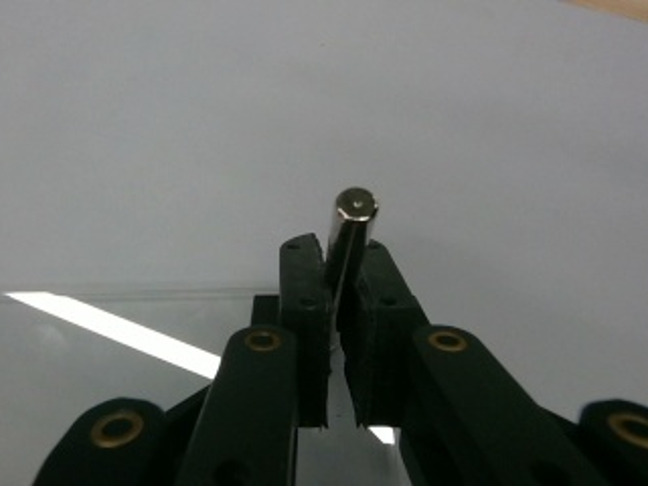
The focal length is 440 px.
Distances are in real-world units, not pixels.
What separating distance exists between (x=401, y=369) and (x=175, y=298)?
69mm

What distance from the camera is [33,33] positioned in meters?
0.162

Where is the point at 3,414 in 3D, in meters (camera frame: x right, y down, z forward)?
(-0.080, 0.043, 0.103)

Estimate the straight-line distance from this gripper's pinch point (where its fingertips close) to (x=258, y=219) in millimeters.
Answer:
34

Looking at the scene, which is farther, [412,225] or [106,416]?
[412,225]

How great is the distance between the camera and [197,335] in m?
0.117

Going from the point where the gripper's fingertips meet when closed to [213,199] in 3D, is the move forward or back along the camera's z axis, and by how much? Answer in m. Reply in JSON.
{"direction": "forward", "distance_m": 0.023}

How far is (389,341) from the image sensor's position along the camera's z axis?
0.260 ft

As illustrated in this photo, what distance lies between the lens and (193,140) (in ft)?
0.478

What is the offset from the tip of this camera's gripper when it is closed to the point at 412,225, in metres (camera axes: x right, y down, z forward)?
(0.026, -0.014, 0.025)

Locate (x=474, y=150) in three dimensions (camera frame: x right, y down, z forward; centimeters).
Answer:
(5.1, -3.1, 15.3)

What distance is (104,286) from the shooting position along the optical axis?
12.0 cm

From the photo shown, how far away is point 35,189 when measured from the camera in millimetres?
132

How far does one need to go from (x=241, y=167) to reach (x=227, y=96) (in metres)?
0.032

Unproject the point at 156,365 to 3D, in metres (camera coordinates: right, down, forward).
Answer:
(-0.044, 0.032, 0.112)

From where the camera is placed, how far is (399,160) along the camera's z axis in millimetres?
149

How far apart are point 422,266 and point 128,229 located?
0.290 ft

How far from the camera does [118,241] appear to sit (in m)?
0.126

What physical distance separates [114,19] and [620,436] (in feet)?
0.655

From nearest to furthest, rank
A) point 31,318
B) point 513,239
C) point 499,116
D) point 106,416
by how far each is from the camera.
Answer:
point 106,416
point 31,318
point 513,239
point 499,116

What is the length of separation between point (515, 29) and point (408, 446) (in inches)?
6.86

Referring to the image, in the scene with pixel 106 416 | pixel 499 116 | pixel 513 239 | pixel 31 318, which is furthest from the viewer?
pixel 499 116

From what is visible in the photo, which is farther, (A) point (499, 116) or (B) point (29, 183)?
(A) point (499, 116)

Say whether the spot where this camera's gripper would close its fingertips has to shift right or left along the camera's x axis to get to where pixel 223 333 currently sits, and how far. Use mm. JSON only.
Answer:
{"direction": "left", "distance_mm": 28}

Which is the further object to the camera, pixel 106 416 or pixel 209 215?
pixel 209 215

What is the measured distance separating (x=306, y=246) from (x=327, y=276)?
0.015 m

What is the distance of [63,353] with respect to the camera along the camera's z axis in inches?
4.36
